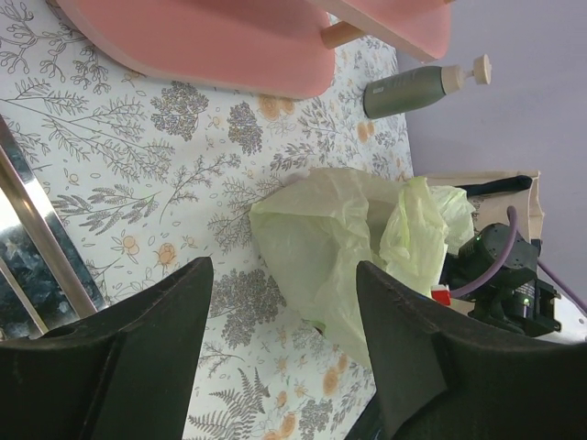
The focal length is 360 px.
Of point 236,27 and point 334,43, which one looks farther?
point 334,43

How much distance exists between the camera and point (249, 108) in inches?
17.08

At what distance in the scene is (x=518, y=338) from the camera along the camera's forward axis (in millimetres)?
72

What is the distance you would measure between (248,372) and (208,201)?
201 millimetres

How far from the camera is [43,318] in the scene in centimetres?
25.5

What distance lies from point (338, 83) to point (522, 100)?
1.459 ft

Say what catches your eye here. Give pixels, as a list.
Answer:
- bag (322, 238)

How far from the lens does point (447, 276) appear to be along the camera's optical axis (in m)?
0.44

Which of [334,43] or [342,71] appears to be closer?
[334,43]

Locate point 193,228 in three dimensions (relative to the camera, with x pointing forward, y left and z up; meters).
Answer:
(0.364, 0.093, -0.005)

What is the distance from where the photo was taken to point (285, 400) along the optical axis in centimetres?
46.2

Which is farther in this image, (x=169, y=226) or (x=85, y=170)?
(x=169, y=226)

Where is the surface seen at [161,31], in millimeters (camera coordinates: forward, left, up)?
(312, 109, 168)

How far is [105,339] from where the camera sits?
66 millimetres

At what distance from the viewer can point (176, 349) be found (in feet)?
0.34

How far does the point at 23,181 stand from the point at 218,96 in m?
0.22

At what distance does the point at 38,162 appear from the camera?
0.26m

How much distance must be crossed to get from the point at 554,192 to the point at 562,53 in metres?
0.28
